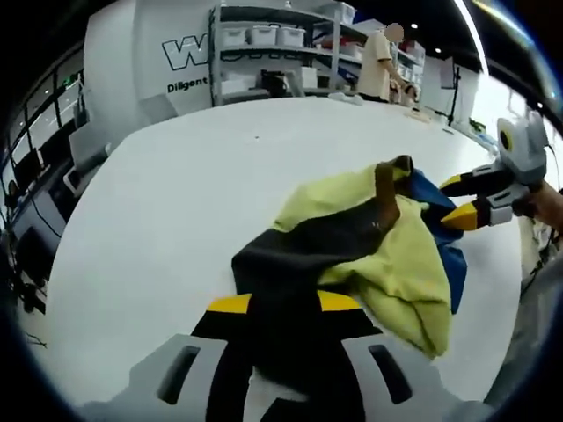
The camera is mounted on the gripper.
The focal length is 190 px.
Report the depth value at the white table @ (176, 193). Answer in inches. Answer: About 9.4in.
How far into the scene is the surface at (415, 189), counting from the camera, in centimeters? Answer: 20.0cm.
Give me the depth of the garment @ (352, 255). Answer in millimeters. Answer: The garment @ (352, 255) sits about 123mm away.
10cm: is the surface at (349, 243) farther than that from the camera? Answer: yes
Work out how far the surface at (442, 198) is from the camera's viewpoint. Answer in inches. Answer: Somewhere near 7.0in.
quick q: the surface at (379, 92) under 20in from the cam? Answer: no
